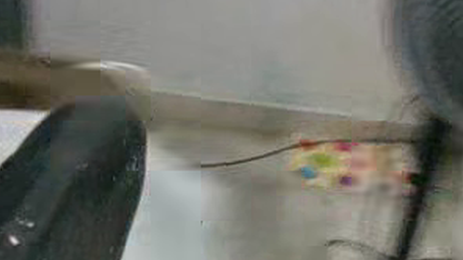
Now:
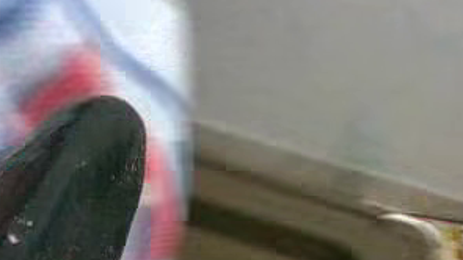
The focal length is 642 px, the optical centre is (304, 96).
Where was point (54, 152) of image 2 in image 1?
on the gripper
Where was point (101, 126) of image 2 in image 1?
on the gripper
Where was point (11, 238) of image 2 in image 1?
on the gripper
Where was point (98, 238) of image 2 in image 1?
on the gripper
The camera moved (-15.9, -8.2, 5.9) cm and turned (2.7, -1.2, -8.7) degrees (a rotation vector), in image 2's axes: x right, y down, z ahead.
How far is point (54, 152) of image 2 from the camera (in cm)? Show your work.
Match in image 1: it moves with the camera, so can't triangulate
Depth: about 7.8 cm
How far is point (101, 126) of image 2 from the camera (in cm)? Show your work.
Match in image 1: it moves with the camera, so can't triangulate
Depth: about 8.9 cm
